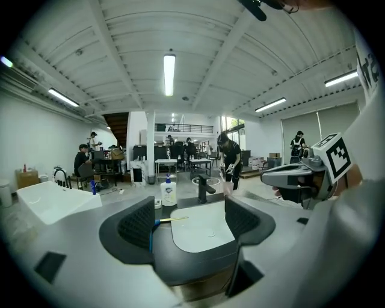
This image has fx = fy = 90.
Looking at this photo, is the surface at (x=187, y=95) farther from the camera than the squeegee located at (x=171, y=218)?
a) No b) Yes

b)

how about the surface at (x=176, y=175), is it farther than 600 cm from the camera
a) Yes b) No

b)

